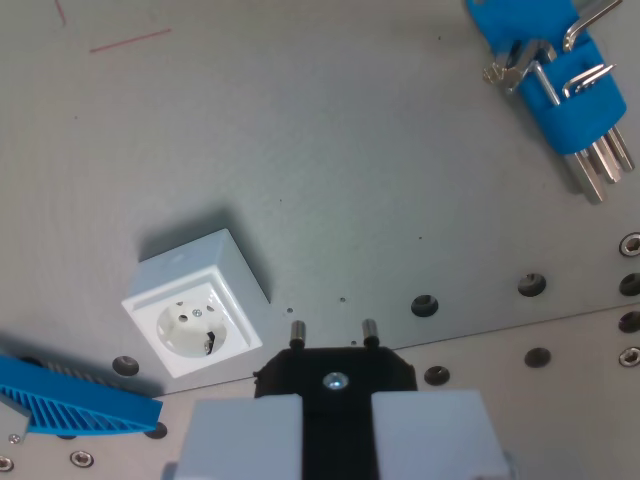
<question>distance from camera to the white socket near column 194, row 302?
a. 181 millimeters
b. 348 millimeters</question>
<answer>b</answer>
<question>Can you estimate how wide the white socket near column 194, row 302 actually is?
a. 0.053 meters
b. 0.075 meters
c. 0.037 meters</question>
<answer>b</answer>
